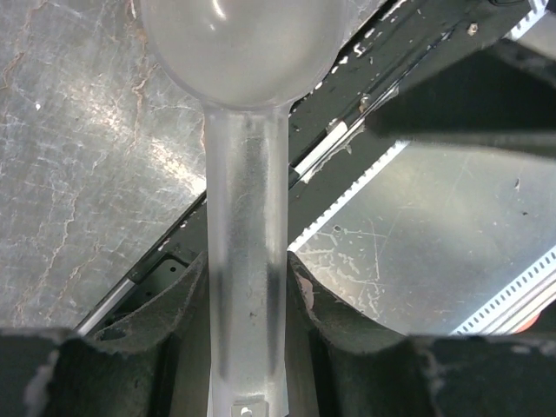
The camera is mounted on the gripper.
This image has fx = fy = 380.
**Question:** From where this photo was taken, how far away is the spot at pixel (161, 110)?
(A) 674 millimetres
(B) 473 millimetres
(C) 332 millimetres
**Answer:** C

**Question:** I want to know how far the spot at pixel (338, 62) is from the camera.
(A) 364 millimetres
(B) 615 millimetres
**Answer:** A

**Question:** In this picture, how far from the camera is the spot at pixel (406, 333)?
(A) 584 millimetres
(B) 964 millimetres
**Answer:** A

